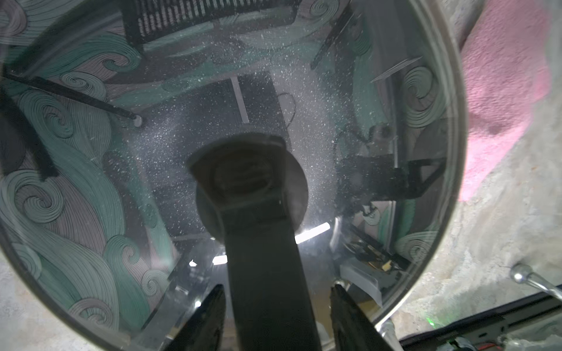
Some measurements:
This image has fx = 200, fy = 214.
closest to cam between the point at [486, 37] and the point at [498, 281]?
point at [486, 37]
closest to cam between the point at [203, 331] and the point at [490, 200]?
point at [203, 331]
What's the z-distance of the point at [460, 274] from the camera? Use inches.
11.4
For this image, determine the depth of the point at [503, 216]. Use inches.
10.8
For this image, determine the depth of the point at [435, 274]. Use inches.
11.2
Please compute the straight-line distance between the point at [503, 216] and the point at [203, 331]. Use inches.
15.7
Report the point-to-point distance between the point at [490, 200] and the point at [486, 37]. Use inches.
7.5
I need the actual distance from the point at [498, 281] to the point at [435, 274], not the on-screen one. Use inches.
4.4
